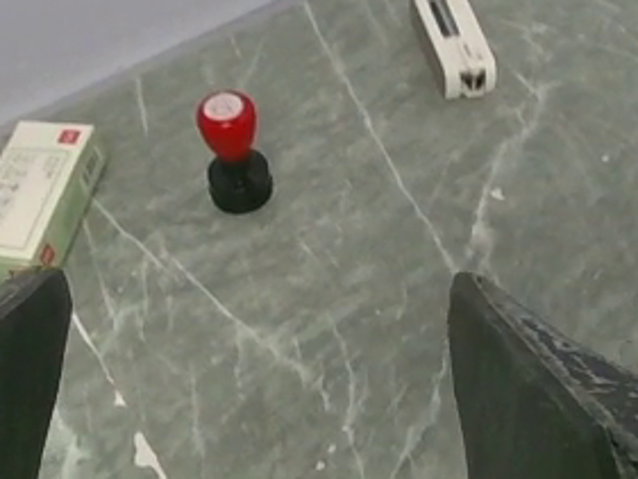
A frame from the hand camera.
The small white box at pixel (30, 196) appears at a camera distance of 54.1 cm.
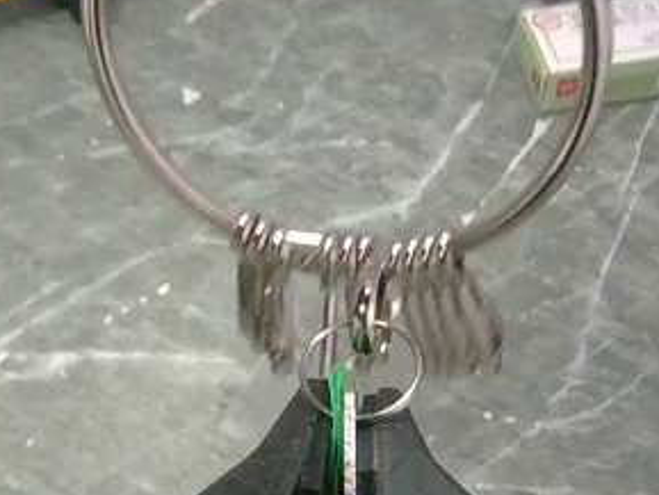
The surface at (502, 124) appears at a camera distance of 52.8 cm.
